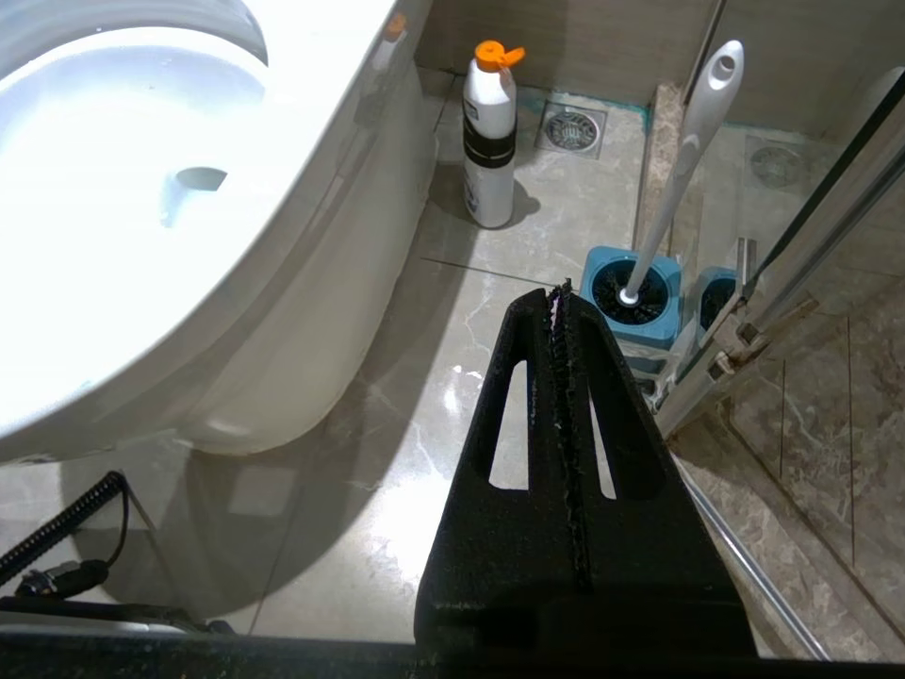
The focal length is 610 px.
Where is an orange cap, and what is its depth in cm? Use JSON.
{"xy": [494, 59], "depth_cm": 59.2}
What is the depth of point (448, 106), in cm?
89.6
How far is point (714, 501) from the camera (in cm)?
60.8
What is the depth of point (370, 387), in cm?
72.1
